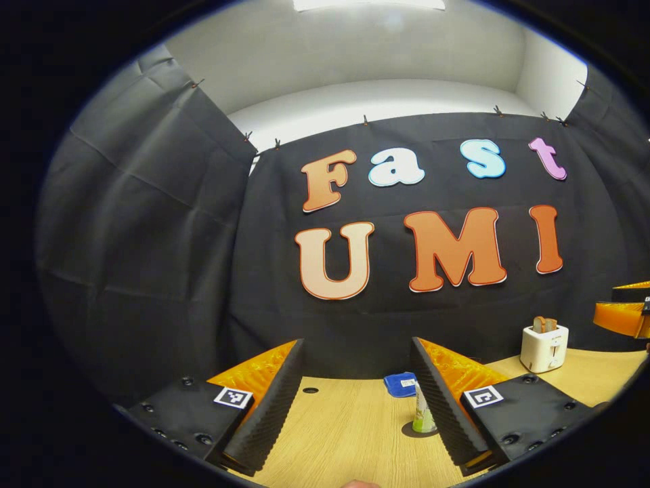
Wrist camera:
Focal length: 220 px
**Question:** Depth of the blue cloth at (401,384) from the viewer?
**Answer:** 525 mm

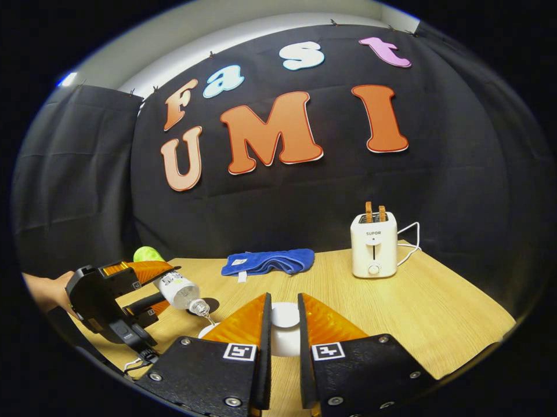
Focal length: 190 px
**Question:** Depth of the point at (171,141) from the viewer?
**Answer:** 738 mm

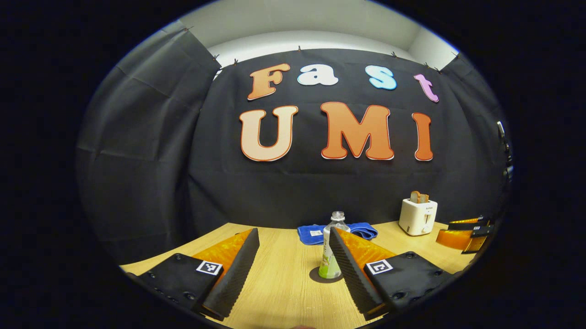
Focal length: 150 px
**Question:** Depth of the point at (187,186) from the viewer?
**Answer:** 672 mm

